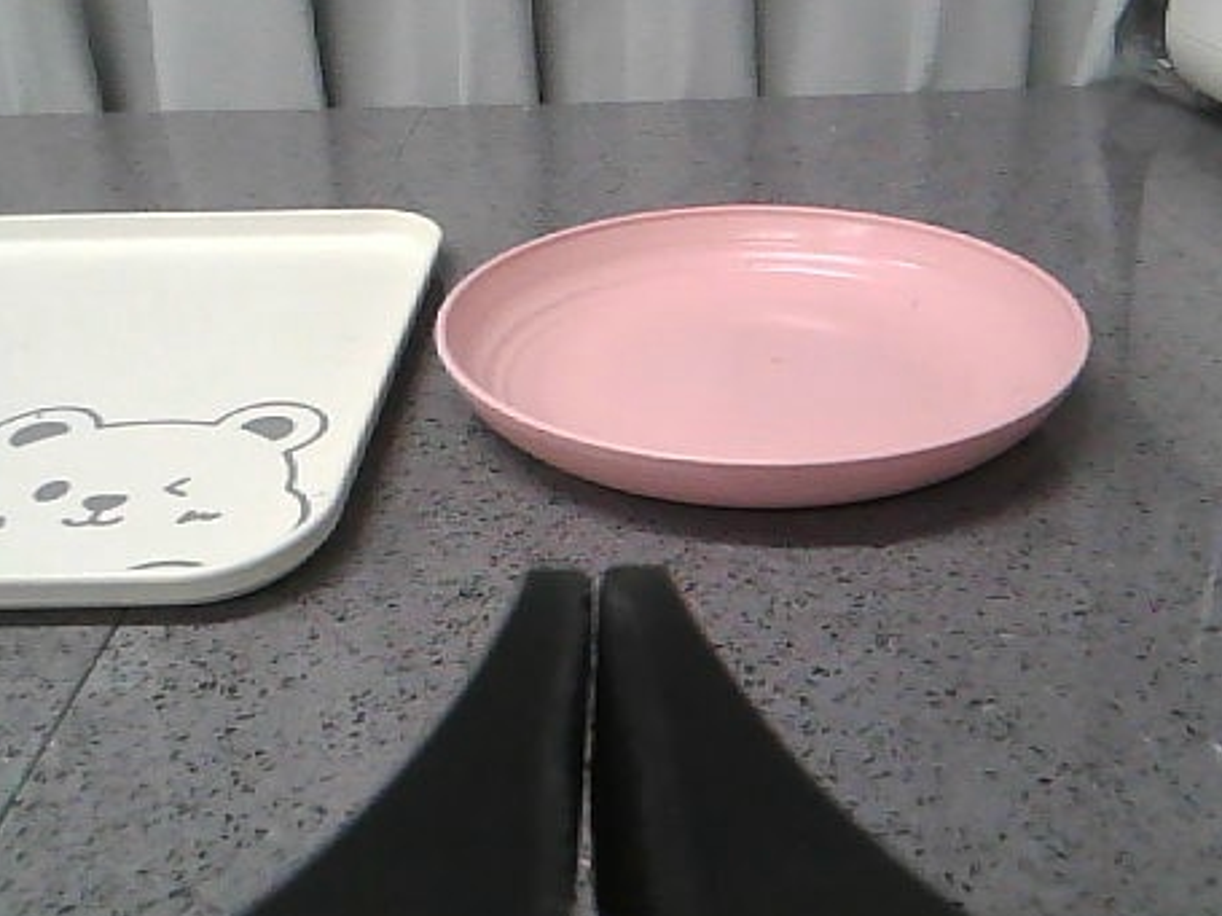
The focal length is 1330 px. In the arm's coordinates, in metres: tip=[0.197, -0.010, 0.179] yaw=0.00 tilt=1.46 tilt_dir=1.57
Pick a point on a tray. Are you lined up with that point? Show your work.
Tray: at (4, 409)
Where the gripper would land if it went straight down: below the image
Offset right in the image: about -0.187 m
Offset up in the image: about 0.275 m
Image right, in the arm's axes = (cos(yaw), sin(yaw)) = (cos(0.00), sin(0.00)) = (1.000, 0.000)
Image up, in the arm's axes = (-sin(yaw), cos(yaw)) = (0.000, 1.000)
Move = offset right * image right + offset up * image up = -0.187 * (1.000, 0.000) + 0.275 * (0.000, 1.000) = (-0.187, 0.275) m
New position = tip + move = (0.197, -0.010) + (-0.187, 0.275) = (0.010, 0.265) m
Distance to move = sqrt((-0.187)^2 + 0.275^2) = 0.333 m
Lined up (within 0.02 m)? 0.333 >= 0.02, so no
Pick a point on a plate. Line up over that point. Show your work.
Plate: at (715, 355)
Where the gripper would land if it went straight down: below the image
Offset right in the image: about 0.039 m
Offset up in the image: about 0.294 m
Image right, in the arm's axes = (cos(yaw), sin(yaw)) = (cos(0.00), sin(0.00)) = (1.000, 0.000)
Image up, in the arm's axes = (-sin(yaw), cos(yaw)) = (0.000, 1.000)
Move = offset right * image right + offset up * image up = 0.039 * (1.000, 0.000) + 0.294 * (0.000, 1.000) = (0.039, 0.294) m
New position = tip + move = (0.197, -0.010) + (0.039, 0.294) = (0.236, 0.284) m
Distance to move = sqrt(0.039^2 + 0.294^2) = 0.297 m
Lined up to begin with (within 0.02 m)? 0.297 >= 0.02, so no
